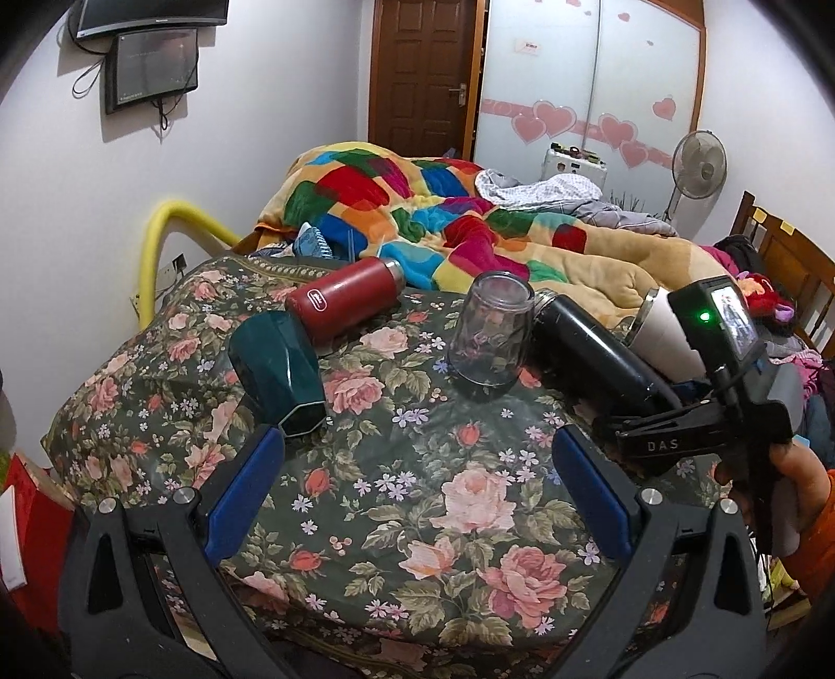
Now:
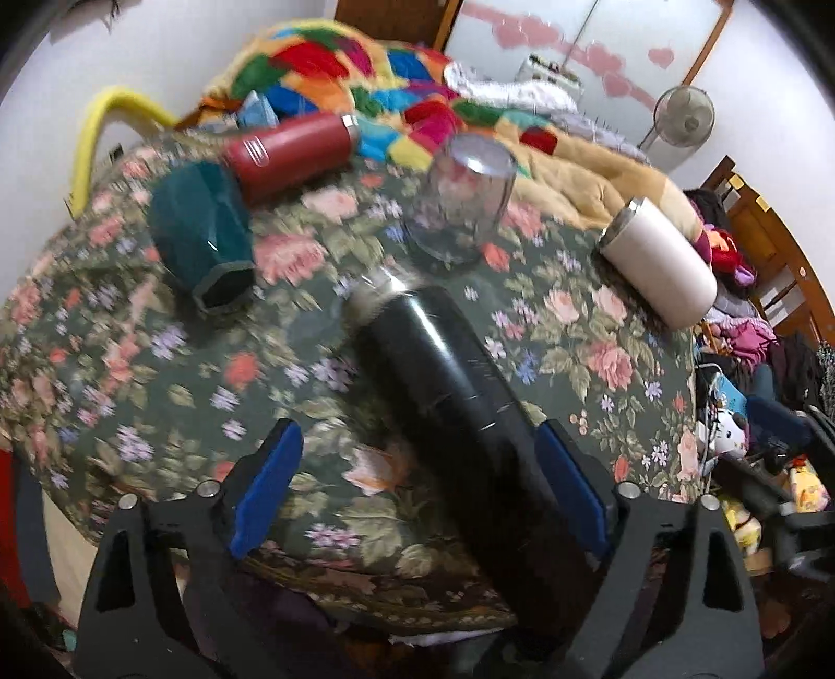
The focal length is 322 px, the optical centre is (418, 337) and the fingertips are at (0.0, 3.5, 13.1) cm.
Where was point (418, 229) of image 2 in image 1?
[459, 360]
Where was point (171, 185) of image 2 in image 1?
[249, 330]
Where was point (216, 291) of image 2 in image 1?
[296, 422]
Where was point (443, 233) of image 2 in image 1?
[481, 361]
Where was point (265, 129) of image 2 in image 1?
[320, 267]
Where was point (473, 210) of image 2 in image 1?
[503, 343]
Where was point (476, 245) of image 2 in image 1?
[510, 369]
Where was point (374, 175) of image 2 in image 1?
[420, 310]
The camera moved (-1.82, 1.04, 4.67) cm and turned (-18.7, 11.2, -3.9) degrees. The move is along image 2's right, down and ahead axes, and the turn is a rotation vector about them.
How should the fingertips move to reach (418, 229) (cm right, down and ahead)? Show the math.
Same point in image 1: (459, 360)
Lens distortion: too large to triangulate
Depth ≈ 23.9 cm
Right of the camera ≈ 0.0 cm
Down from the camera ≈ -8.3 cm
From the fingertips = (right, down, depth) - fingertips = (0.0, -8.3, 23.9) - (0.0, 3.5, 13.1) = (0.0, -11.8, 10.8) cm
Is that point where the fingertips would close? no
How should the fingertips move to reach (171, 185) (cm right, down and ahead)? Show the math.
Same point in image 1: (249, 330)
Lens distortion: too large to triangulate
Depth ≈ 14.2 cm
Right of the camera ≈ -15.7 cm
Down from the camera ≈ -9.7 cm
From the fingertips = (right, down, depth) - fingertips = (-15.7, -9.7, 14.2) - (0.0, 3.5, 13.1) = (-15.7, -13.2, 1.1) cm
Is that point where the fingertips would close? no
